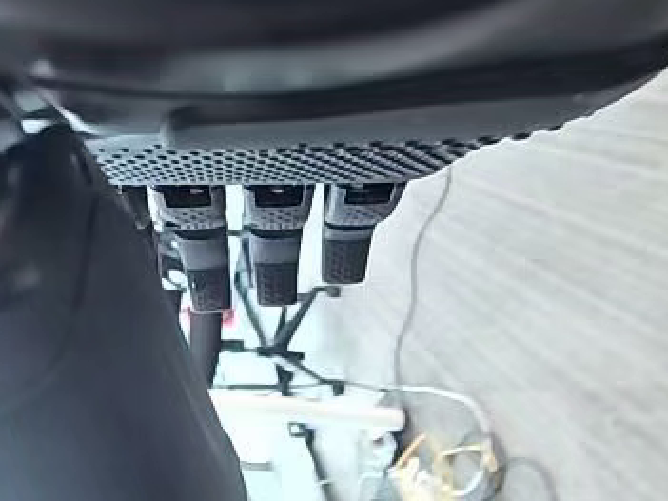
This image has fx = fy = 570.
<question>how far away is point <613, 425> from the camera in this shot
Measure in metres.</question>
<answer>That's 0.989 metres.</answer>
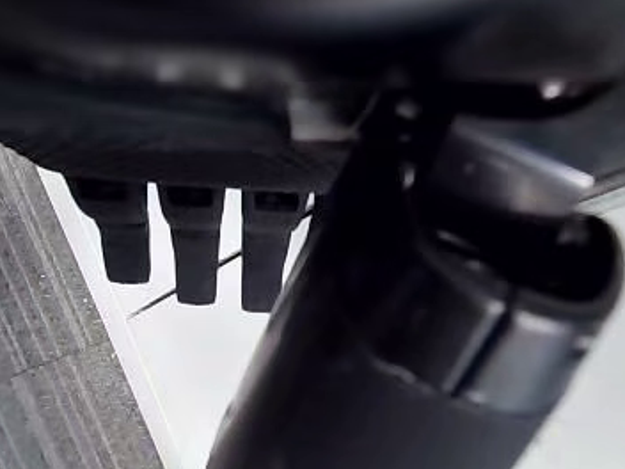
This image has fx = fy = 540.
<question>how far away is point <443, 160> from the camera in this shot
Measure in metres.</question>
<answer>That's 0.056 metres.</answer>
